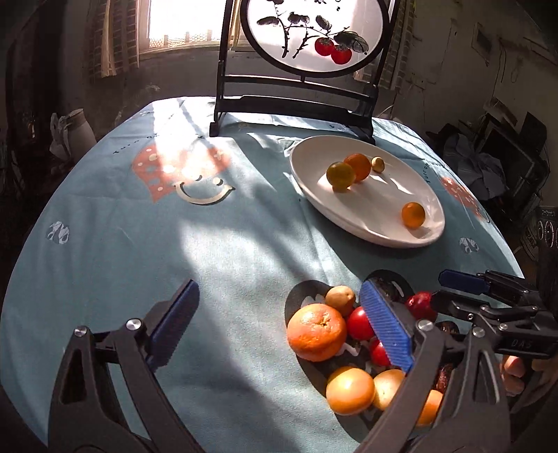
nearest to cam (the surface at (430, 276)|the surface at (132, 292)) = The surface at (132, 292)
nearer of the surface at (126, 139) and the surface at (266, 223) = The surface at (266, 223)
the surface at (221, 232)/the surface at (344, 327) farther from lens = The surface at (221, 232)
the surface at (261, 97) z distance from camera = 40.4 cm
